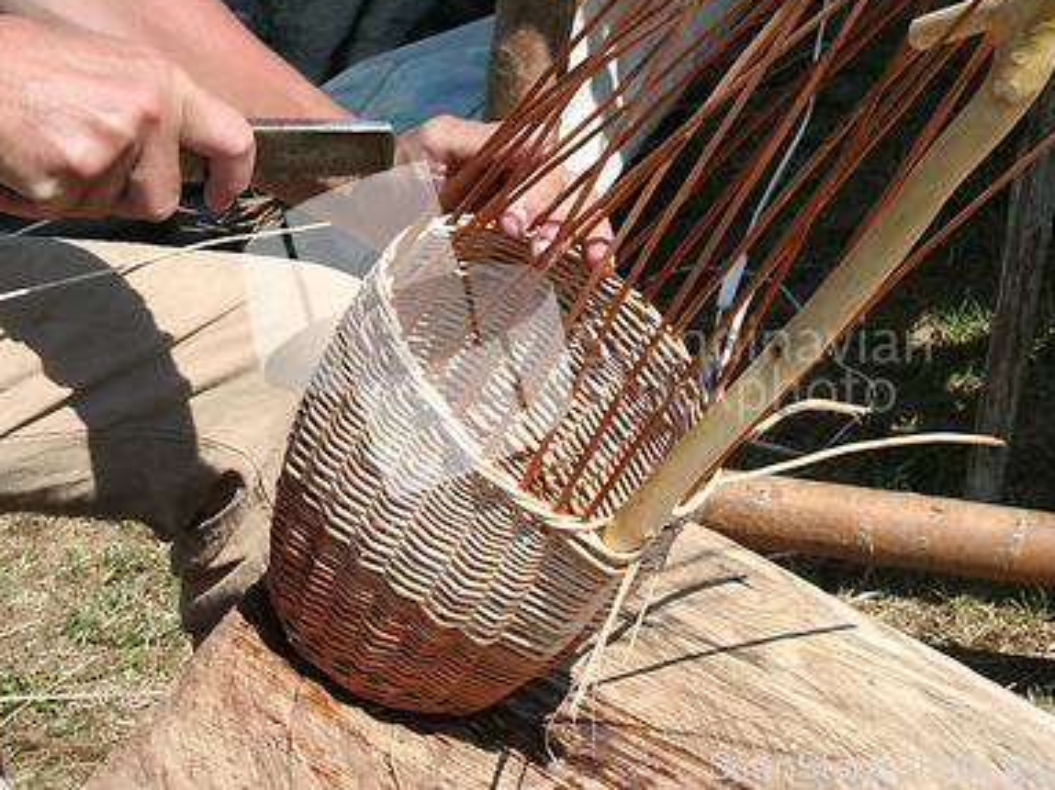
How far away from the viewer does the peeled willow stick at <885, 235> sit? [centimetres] The depth is 91.6cm.
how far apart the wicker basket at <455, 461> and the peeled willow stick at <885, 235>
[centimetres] It's about 23.4cm.
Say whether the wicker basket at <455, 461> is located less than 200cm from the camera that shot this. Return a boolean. True
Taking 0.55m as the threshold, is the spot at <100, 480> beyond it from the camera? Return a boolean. True
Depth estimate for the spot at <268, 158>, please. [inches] Depth: 42.3in.
